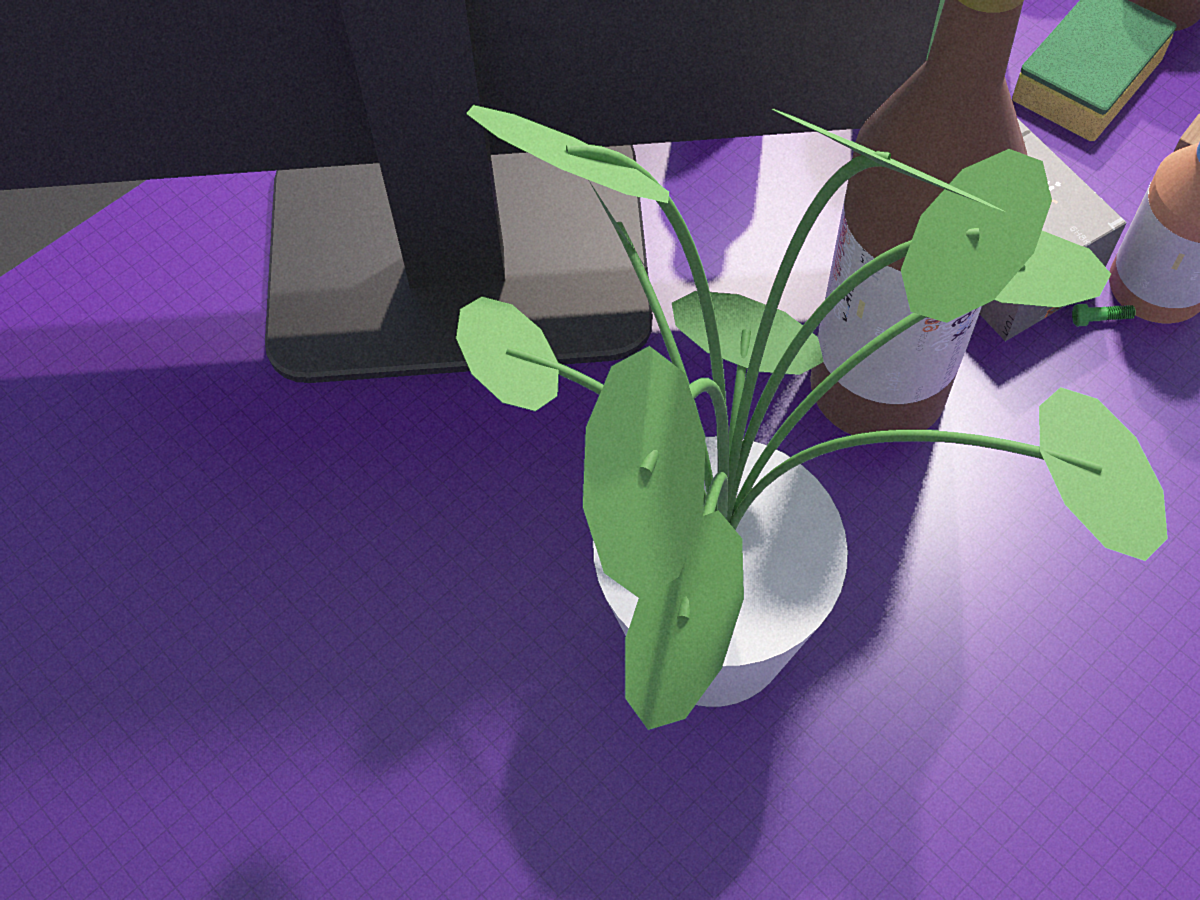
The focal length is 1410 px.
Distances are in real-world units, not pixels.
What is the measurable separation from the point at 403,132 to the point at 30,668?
0.33 meters

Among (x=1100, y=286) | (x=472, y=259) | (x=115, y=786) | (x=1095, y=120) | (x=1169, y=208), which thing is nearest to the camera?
(x=1100, y=286)

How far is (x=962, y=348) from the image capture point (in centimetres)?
70.6

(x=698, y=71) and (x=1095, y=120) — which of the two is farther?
(x=1095, y=120)

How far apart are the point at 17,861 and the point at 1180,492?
2.004 ft

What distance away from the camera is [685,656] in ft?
1.40

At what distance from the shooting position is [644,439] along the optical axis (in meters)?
0.39

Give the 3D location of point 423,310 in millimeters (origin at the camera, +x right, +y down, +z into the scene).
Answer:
(-100, -79, 800)

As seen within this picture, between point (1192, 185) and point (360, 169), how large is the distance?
46.9 centimetres

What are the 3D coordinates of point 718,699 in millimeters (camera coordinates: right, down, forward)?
(57, 119, 673)

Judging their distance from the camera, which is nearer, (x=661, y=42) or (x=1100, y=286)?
(x=1100, y=286)

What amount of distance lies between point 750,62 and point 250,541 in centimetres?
35.8

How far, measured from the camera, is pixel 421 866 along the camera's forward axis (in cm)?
65.7

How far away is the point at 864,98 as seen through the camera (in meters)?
0.74

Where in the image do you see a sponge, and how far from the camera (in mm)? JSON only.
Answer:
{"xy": [1093, 64], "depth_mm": 851}

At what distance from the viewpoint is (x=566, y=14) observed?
67.2 centimetres

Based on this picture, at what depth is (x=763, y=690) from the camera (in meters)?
0.69

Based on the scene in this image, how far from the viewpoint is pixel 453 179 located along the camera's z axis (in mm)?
729

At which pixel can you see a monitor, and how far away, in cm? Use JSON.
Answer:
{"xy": [434, 158], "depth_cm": 71.4}
